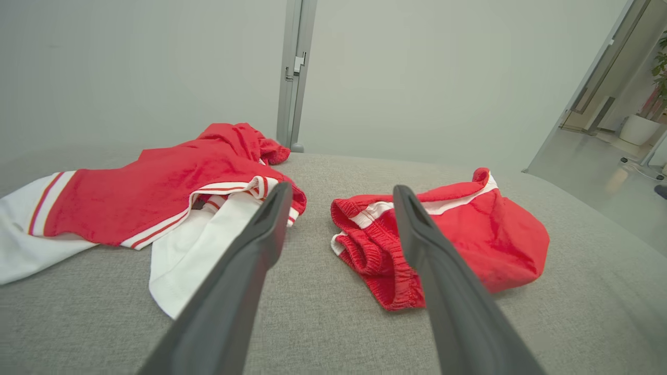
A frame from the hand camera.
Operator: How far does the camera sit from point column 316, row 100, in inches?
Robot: 27.1 inches
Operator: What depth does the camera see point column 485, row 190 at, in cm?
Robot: 38.0 centimeters
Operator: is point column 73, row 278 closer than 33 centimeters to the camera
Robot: yes
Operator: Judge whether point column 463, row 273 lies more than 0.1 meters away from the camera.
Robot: no
